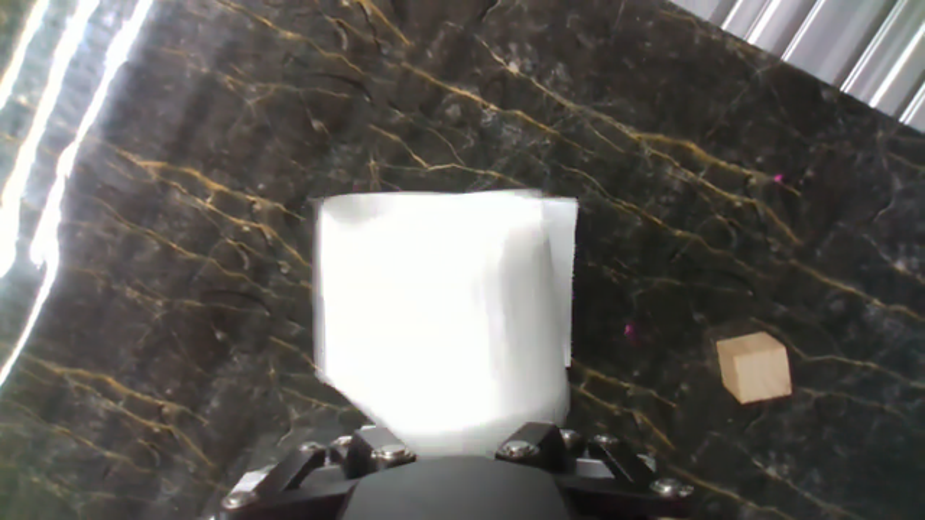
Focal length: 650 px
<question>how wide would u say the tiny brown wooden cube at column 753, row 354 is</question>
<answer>3.5 centimeters</answer>
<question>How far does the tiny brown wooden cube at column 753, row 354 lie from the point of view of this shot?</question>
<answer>35.9 centimeters</answer>
